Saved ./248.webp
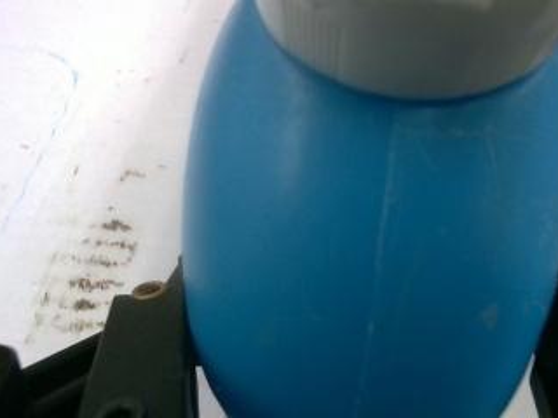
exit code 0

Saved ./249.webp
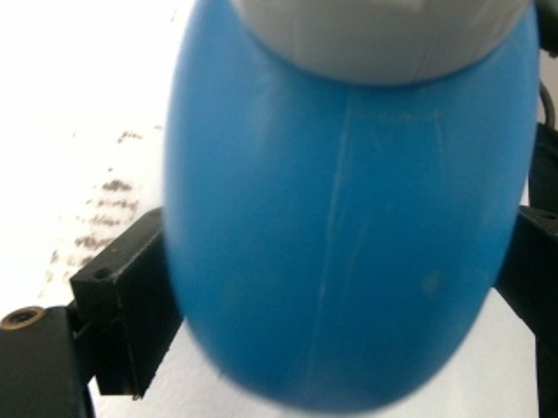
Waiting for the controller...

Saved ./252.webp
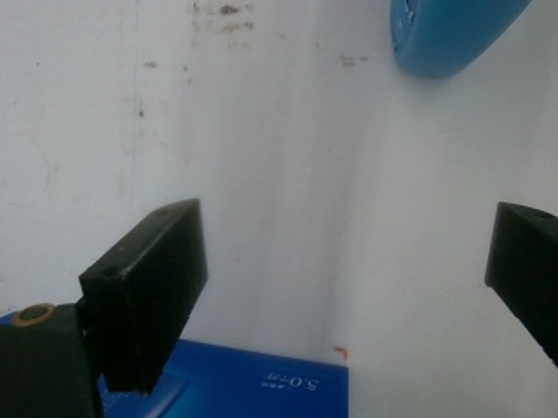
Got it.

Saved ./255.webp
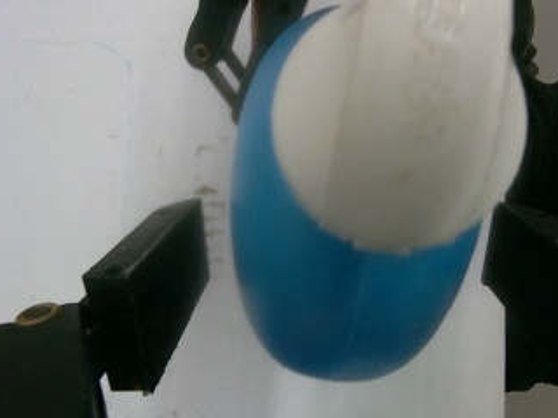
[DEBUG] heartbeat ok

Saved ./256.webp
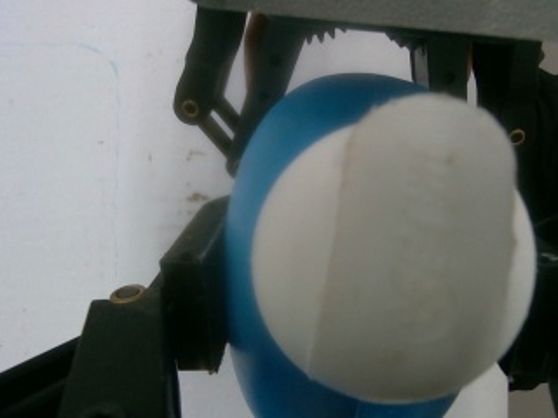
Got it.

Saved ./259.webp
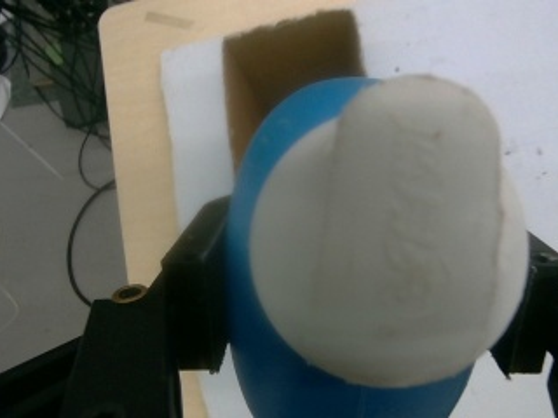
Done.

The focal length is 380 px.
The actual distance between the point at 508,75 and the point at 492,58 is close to 25 mm.
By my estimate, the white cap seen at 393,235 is 56 mm from the camera.
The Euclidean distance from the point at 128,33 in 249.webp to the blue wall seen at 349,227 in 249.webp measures 254 mm.
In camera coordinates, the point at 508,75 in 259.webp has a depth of 384 mm.
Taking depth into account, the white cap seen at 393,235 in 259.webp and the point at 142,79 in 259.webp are 500 mm apart.
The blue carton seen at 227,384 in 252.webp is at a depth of 223 mm.
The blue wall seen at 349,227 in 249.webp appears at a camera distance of 73 mm.
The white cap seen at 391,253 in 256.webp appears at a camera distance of 56 mm.
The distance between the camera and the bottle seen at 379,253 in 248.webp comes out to 56 mm.
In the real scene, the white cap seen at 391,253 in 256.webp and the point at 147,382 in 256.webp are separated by 40 mm, point to point.
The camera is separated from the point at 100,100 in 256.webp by 298 mm.
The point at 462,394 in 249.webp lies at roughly 178 mm from the camera.
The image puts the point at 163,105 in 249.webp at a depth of 243 mm.
